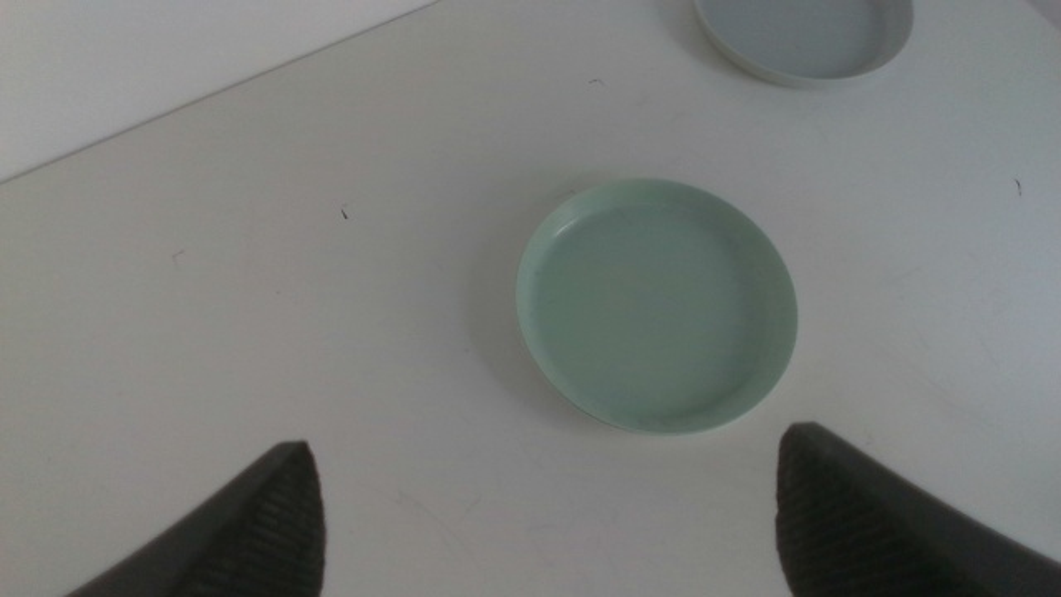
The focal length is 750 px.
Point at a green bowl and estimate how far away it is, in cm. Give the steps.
Location: (657, 296)
Opposite edges: (518, 306), (794, 306)
Apparent size = 794 - 518 = 276 px
True size ≈ 18.6 cm
Depth = focal length * true size / apparent size = 750 * 18.6 / 276 = 50.5 cm
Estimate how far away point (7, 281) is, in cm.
50.7
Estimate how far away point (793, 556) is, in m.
0.113
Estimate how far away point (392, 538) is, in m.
0.441
